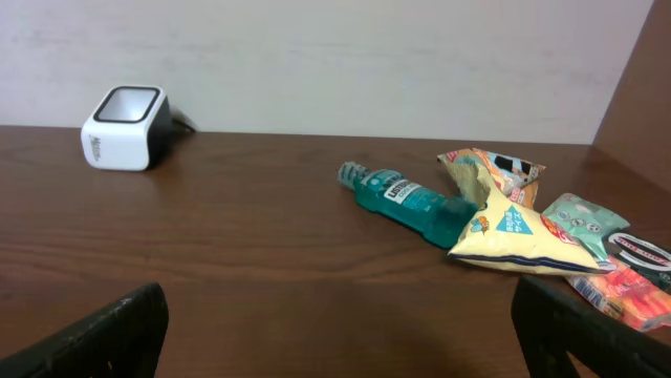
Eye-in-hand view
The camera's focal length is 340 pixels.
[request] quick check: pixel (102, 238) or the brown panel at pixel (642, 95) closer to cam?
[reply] Pixel (102, 238) is closer to the camera.
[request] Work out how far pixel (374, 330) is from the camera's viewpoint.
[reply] 282mm from the camera.
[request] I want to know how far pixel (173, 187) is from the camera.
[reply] About 447mm.
